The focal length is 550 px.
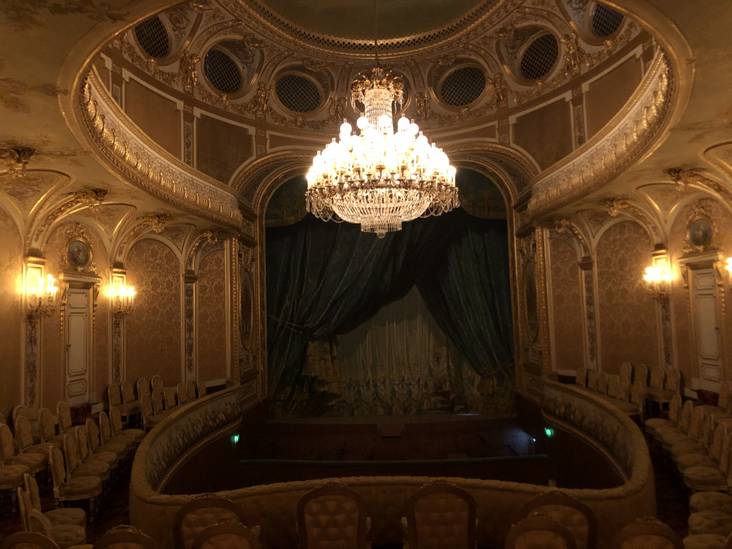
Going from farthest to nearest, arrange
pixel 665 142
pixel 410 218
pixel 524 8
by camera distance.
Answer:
pixel 524 8 > pixel 410 218 > pixel 665 142

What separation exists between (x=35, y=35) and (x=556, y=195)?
7.65m

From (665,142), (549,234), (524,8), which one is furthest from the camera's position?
(549,234)

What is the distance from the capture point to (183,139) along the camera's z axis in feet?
31.9

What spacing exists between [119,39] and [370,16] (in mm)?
4447

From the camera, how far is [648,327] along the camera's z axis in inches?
391

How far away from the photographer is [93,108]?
535cm

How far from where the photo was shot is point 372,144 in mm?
6723

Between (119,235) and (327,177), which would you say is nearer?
(327,177)

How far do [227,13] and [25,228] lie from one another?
4771mm

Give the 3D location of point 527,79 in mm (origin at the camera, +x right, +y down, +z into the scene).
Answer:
(3124, -3774, 10578)

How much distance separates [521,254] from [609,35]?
472 centimetres

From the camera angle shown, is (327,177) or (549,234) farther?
(549,234)

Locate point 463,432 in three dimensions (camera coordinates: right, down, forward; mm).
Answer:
(2067, 3341, 11531)

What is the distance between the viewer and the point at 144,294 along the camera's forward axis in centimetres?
1045

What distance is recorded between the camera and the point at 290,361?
1273 cm

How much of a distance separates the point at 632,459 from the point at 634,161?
3.46 m

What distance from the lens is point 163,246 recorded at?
35.2ft

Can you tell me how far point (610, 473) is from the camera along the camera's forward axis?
6820 mm

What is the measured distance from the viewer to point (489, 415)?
1241 centimetres

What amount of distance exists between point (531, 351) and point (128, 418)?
7932mm

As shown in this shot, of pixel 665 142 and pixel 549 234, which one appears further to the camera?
pixel 549 234

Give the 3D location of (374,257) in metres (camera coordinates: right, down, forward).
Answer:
(0.21, -0.41, 12.98)
